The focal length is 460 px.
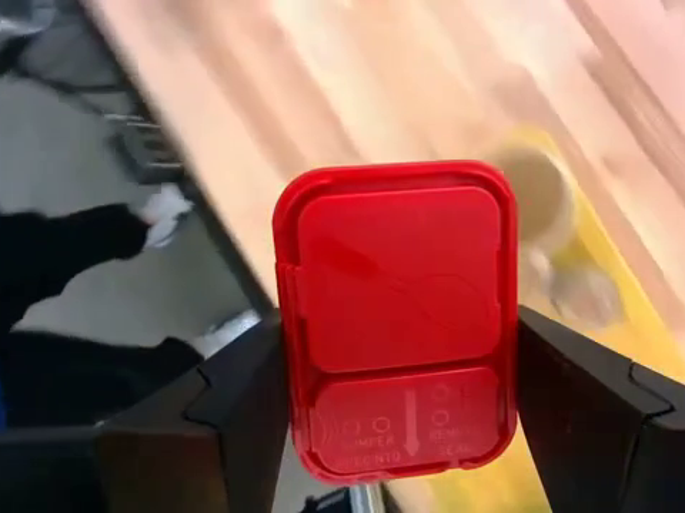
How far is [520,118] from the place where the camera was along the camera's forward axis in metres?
0.329

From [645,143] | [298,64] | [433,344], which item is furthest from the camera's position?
[298,64]

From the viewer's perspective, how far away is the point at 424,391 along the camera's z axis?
0.091 m

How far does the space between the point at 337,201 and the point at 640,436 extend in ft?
0.193

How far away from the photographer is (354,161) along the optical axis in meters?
0.375

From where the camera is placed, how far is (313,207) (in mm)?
85

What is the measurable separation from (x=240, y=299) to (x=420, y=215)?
37.0 cm

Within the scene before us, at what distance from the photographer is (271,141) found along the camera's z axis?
0.398m

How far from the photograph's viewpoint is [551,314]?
0.290 metres

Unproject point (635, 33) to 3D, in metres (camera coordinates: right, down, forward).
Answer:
(0.196, -0.149, 0.298)

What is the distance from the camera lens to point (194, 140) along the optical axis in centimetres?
42.3

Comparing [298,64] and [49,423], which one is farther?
[49,423]

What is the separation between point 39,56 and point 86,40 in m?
0.062

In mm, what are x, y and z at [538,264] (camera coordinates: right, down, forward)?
(122, 5, 284)

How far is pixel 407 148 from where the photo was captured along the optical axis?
0.360 meters

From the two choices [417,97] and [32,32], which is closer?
[417,97]

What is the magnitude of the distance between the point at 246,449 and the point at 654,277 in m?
0.338
